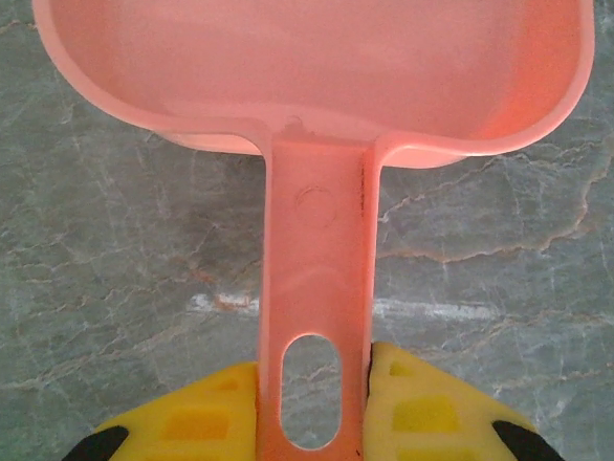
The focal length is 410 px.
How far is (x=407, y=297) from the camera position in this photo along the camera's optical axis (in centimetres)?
16.4

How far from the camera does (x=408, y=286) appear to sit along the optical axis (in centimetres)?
16.3

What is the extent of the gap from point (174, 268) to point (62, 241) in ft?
0.13

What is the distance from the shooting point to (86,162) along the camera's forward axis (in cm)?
14.0

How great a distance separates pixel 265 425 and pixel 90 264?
10.1 centimetres

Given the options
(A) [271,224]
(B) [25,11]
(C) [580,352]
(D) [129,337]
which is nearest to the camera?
(A) [271,224]

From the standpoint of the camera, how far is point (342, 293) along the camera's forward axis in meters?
0.09

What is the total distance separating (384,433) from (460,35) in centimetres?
12.2

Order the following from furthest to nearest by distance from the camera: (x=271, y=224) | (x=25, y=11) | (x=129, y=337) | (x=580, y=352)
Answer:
1. (x=580, y=352)
2. (x=129, y=337)
3. (x=25, y=11)
4. (x=271, y=224)

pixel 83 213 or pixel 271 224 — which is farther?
pixel 83 213

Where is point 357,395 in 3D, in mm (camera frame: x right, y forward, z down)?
(10, 83, 33)

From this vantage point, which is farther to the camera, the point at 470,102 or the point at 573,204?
the point at 573,204

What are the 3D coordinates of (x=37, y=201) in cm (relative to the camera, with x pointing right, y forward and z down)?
(-9.4, 14.1, -1.0)

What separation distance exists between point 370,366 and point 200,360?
0.10 metres

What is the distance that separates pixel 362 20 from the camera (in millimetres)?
128

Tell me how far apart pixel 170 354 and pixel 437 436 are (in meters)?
0.12

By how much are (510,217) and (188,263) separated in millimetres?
126

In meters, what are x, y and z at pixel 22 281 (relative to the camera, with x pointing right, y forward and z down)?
(-0.102, 0.146, 0.018)

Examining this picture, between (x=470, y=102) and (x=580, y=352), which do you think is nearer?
(x=470, y=102)

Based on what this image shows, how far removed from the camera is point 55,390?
15.6 centimetres

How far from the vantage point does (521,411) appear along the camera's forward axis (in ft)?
0.60

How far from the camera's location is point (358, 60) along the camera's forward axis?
12.8cm

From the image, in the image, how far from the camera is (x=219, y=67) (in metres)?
0.12
